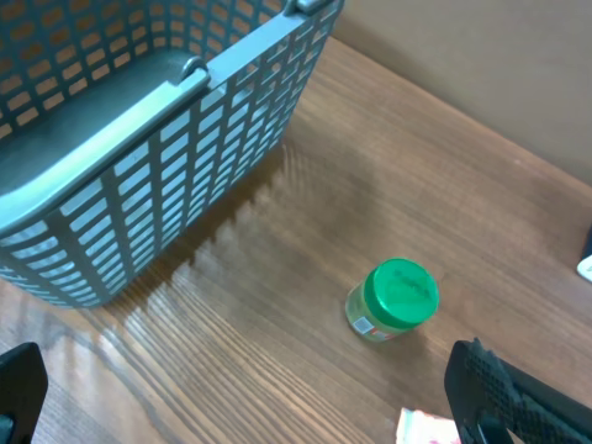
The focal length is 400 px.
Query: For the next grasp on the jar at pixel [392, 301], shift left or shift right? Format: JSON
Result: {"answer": "right"}
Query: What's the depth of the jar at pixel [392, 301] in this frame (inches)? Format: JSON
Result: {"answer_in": 14.7}
